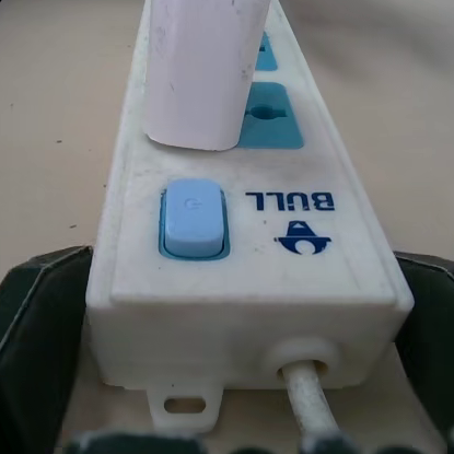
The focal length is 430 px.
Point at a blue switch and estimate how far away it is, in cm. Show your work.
Location: (194, 202)
Endpoints: (162, 219), (224, 219)
Size in the image = 224 - 162 = 62 px
Real size ≈ 1.2 cm
Distance from the camera = focal length · real size / size in the image = 430 · 1.2 / 62 = 8.3 cm
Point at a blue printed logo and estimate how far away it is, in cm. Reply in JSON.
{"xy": [301, 231], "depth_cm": 8.2}
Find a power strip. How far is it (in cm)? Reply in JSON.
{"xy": [303, 282], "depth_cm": 7.5}
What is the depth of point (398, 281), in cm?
7.5
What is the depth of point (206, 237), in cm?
7.7
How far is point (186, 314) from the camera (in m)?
0.073
